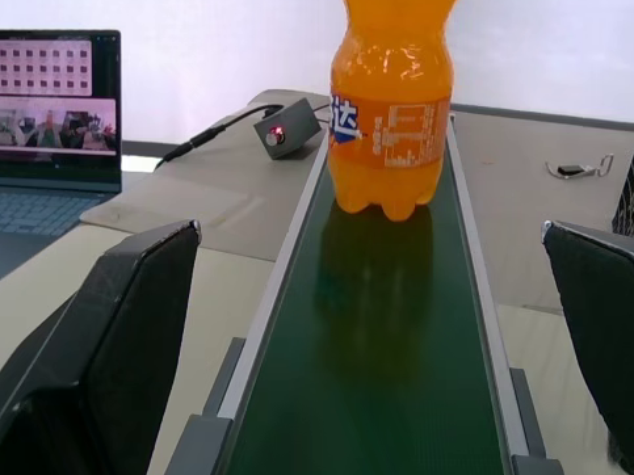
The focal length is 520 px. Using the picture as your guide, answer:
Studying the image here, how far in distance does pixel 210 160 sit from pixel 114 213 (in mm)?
120

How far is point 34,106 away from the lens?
28.25 inches

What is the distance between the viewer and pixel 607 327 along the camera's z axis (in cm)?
8.2

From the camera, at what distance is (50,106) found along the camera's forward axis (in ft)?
2.35

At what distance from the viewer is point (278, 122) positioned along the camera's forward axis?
1.629 ft

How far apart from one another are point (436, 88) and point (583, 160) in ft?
1.22

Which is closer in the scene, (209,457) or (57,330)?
(57,330)

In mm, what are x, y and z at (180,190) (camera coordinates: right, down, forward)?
(-119, -41, 456)

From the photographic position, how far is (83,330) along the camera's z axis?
66 millimetres

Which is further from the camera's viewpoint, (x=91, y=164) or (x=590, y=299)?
(x=91, y=164)

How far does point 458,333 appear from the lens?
193 millimetres

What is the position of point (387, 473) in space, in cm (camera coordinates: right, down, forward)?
(1.9, 6.4, 14.4)

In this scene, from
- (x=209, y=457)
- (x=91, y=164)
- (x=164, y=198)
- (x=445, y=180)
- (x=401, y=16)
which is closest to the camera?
(x=209, y=457)

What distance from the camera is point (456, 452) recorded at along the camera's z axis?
0.15 m

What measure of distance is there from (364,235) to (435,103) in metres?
0.07

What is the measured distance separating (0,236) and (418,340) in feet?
1.89

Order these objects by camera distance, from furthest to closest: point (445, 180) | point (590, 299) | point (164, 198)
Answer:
1. point (164, 198)
2. point (445, 180)
3. point (590, 299)

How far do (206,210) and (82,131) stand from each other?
1.293ft

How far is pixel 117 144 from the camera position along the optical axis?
0.71m

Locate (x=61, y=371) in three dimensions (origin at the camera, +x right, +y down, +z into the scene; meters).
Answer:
(-0.029, 0.016, 0.061)

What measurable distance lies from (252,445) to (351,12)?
7.40 inches

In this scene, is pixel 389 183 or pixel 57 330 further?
pixel 389 183

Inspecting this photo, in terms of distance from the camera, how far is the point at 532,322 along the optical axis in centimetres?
30.9
